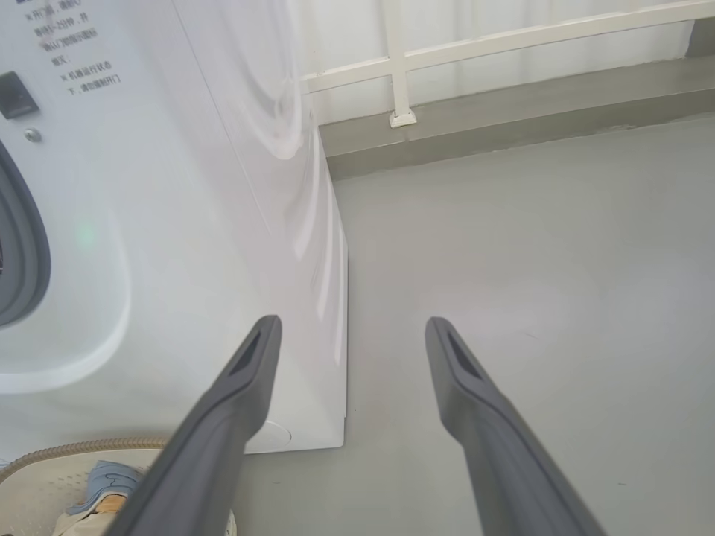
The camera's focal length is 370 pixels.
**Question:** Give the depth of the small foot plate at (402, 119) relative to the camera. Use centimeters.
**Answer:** 109.3 centimetres

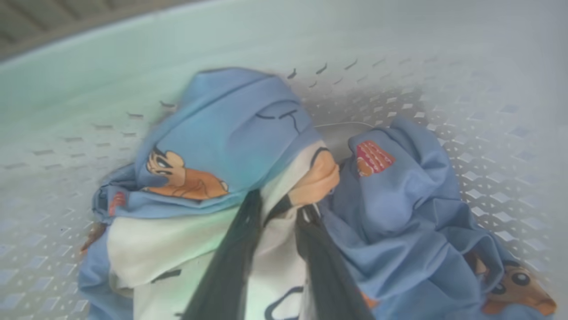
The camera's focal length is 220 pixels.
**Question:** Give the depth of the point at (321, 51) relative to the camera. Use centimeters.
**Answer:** 9.2 centimetres

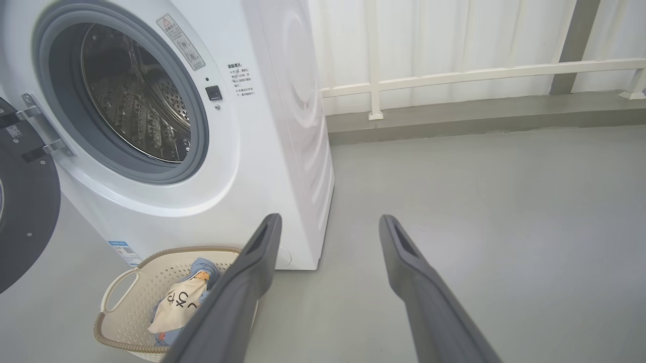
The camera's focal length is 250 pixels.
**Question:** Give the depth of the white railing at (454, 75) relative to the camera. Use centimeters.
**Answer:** 112.8 centimetres

